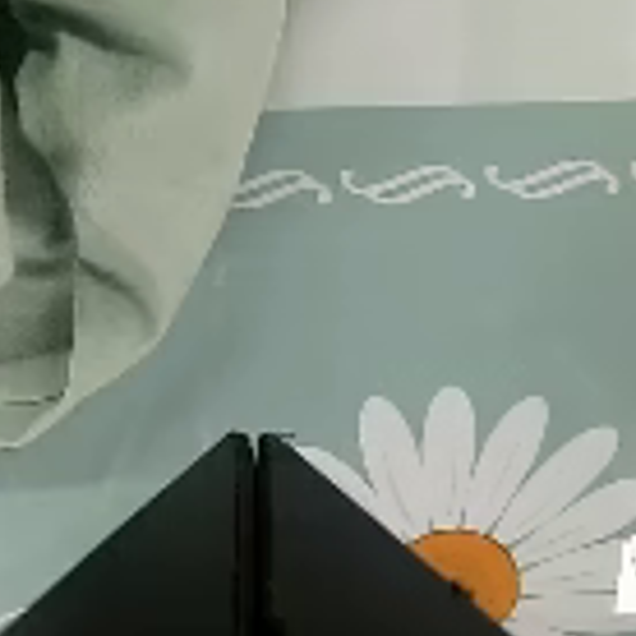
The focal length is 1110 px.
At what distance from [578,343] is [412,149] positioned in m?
0.067

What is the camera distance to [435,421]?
0.943 ft

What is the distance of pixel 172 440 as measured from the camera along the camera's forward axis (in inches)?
11.17

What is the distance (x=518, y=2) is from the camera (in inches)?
9.97

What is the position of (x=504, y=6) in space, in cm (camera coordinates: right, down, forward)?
(4.2, -7.1, 25.3)

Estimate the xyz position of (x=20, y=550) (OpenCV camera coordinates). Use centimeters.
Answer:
(-7.9, 6.2, 29.1)

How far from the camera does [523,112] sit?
26.2cm

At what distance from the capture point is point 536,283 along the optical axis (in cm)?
27.7

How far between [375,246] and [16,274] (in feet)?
0.286

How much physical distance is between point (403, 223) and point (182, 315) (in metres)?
0.058

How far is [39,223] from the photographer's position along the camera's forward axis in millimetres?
259

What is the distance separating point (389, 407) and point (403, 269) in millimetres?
37

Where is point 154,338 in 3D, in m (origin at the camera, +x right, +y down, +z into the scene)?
(-0.040, 0.005, 0.267)

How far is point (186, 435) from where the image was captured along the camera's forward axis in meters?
0.284

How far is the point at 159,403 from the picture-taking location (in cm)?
28.0

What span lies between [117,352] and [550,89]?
0.120m

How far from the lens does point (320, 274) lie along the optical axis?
0.891ft

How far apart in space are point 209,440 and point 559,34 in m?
0.131
